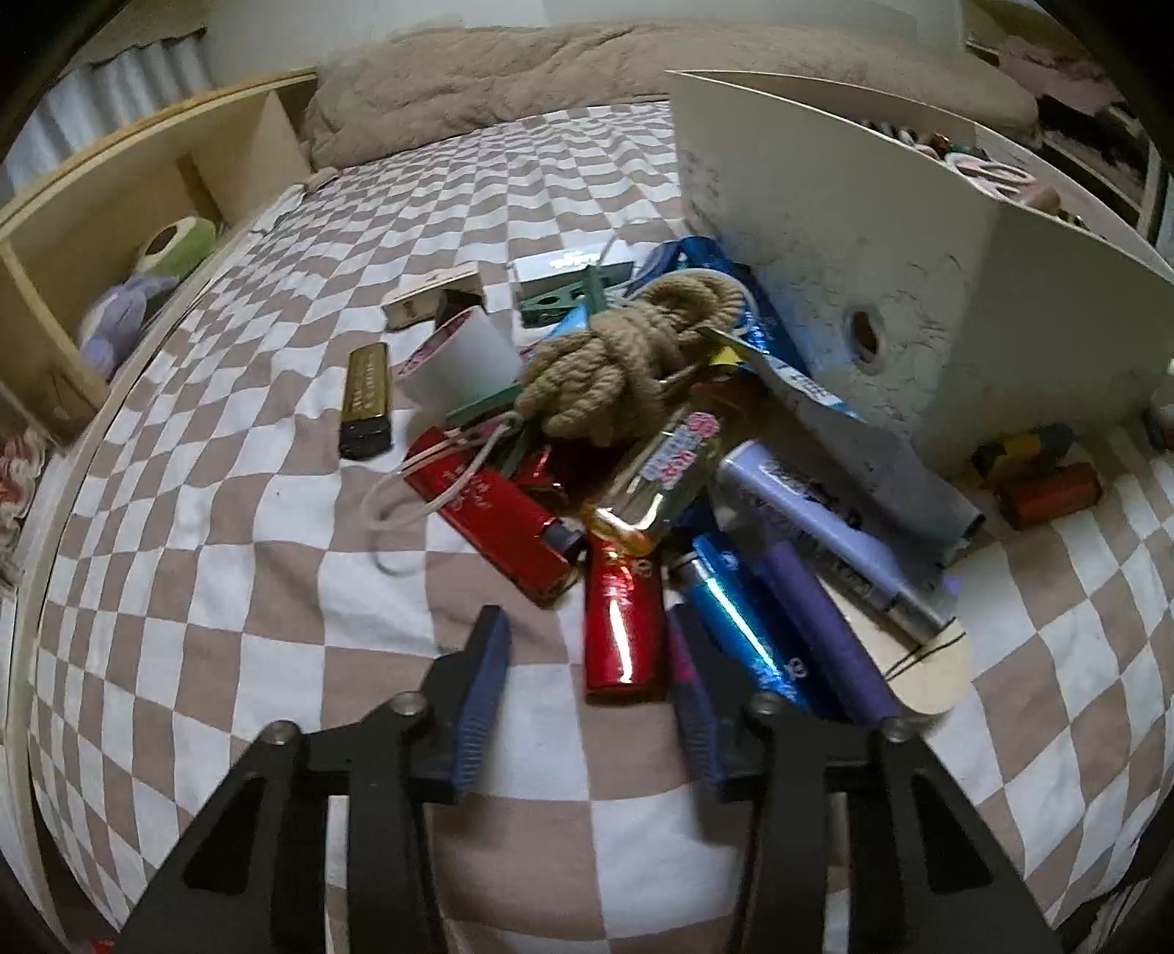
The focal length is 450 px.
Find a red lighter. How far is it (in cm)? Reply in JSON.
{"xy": [625, 601], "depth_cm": 11.6}
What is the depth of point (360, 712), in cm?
10.8
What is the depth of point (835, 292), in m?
0.128
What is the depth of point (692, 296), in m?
0.132
